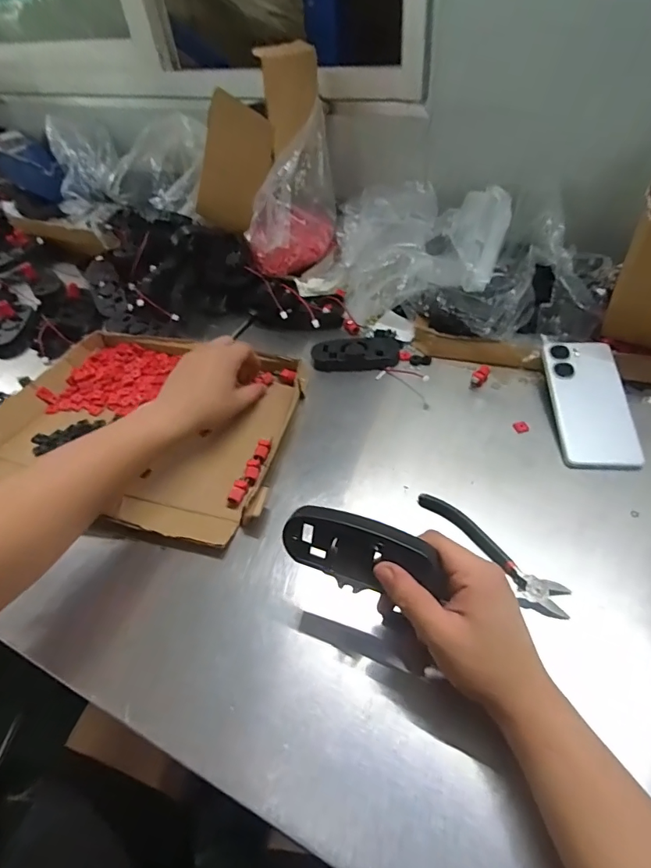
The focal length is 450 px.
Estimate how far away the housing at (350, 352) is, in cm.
60.2
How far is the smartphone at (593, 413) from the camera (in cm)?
49.3
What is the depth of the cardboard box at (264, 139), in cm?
66.4
